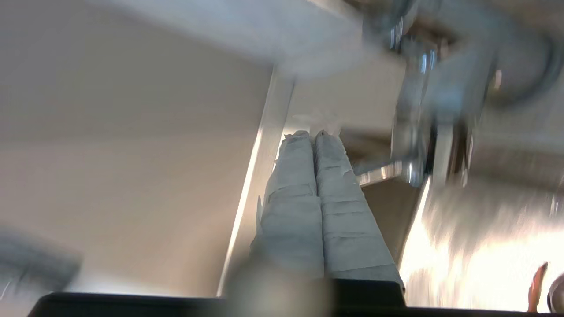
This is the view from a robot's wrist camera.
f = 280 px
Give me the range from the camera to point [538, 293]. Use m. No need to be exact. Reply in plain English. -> The depth of point [538, 293] is 0.31 metres.
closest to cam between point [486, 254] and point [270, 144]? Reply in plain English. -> In the comparison between point [486, 254] and point [270, 144], the closer to the camera is point [486, 254].
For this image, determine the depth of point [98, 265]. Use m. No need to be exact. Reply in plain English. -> The distance from the camera to point [98, 265] is 0.51 metres.
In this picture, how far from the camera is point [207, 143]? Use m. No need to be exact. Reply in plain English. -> Point [207, 143] appears at a camera distance of 0.54 metres.
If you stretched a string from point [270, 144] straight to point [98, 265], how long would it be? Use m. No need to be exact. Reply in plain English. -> Point [270, 144] and point [98, 265] are 0.38 metres apart.
